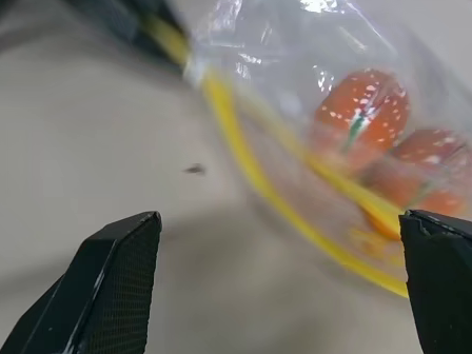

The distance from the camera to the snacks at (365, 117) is 8 inches.
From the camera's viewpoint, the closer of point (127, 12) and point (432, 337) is point (432, 337).
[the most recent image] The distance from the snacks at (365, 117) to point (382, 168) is 1 inch.
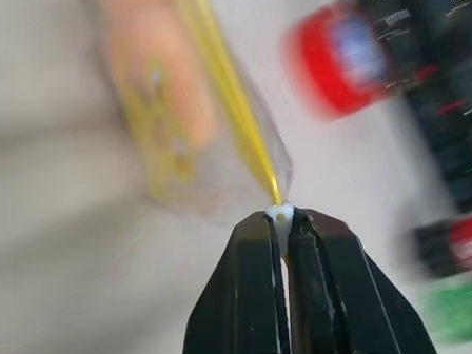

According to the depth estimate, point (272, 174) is 4 inches from the camera.
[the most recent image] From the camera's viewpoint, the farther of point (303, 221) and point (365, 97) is point (365, 97).
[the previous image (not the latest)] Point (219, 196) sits 8 inches from the camera.
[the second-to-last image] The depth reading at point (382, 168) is 8 inches.
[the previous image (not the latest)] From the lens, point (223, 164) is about 8 inches away.
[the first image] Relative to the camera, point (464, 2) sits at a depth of 17 inches.
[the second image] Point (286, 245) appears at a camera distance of 3 inches.
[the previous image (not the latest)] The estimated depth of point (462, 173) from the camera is 8 inches.
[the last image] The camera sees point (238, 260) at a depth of 3 inches.
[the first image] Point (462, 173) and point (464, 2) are 12 inches apart.
